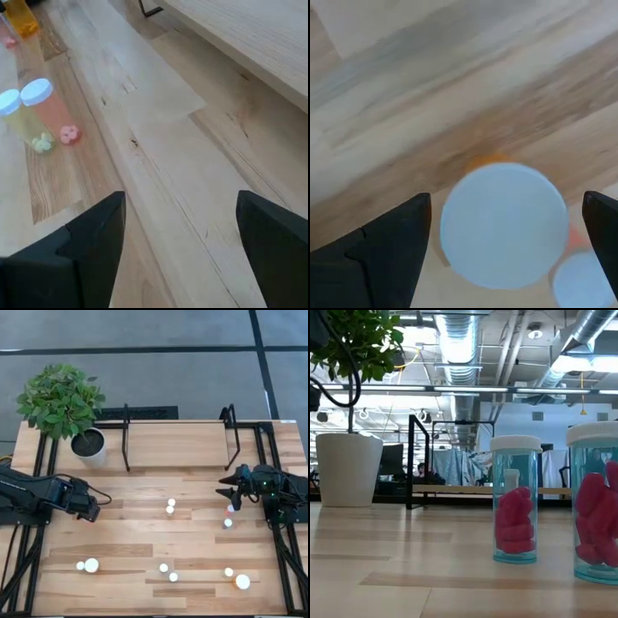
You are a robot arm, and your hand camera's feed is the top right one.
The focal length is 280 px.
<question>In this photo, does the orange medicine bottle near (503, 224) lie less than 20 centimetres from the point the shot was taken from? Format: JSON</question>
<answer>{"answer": true}</answer>
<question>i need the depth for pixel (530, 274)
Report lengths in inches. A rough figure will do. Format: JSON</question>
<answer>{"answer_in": 4}</answer>
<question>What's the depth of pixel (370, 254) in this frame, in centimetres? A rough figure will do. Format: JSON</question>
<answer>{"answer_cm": 6}</answer>
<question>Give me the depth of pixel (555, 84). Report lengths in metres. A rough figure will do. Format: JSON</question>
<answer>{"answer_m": 0.15}</answer>
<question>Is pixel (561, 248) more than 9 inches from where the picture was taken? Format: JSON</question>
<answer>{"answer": false}</answer>
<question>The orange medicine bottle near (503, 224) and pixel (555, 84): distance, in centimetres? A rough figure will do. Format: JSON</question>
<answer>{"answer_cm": 9}</answer>
